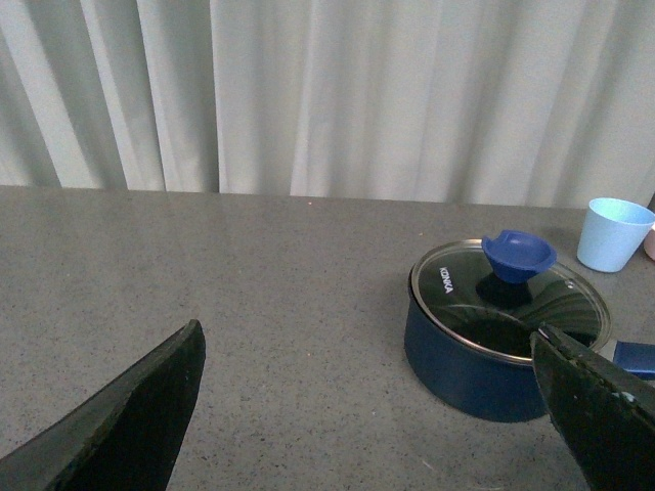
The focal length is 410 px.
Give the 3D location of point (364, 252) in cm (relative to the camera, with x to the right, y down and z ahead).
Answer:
(5.5, 0.1, 58.3)

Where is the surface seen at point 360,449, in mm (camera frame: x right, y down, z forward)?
(28, 160, 327)

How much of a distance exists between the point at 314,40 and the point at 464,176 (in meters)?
0.342

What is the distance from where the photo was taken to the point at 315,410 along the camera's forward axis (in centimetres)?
35.5

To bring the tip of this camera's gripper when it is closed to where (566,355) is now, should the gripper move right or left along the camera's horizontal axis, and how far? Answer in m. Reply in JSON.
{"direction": "right", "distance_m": 0.043}

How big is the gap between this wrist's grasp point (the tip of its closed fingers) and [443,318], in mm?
253

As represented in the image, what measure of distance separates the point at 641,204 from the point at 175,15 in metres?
0.835

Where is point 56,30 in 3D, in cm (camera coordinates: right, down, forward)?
(-41.0, -33.6, 61.5)

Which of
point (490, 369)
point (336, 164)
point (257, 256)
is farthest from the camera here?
point (336, 164)

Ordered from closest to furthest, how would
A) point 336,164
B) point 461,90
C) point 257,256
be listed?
point 257,256
point 461,90
point 336,164

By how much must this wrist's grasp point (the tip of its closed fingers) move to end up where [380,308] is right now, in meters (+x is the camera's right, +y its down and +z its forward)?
(0.054, 0.045, 0.375)

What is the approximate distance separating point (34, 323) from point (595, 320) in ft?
1.844

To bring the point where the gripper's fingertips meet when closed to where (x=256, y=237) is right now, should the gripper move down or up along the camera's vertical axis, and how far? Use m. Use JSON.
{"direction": "up", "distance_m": 0.042}

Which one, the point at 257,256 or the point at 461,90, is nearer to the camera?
the point at 257,256

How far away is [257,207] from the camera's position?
2.319 ft

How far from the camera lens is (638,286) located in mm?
528

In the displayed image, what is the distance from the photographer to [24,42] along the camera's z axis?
607 millimetres

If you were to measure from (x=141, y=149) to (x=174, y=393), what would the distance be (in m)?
0.707

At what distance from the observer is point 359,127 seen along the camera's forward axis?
0.682 metres

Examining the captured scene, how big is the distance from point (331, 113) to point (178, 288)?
14.36 inches

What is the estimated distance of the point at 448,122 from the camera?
655mm

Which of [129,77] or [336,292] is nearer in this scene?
[336,292]

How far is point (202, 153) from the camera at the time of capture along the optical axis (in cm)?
71.2

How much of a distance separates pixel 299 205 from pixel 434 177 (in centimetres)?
24.0

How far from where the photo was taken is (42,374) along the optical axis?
1.274 ft

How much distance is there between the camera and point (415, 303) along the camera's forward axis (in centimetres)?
35.8

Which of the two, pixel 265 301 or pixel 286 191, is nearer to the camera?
pixel 265 301
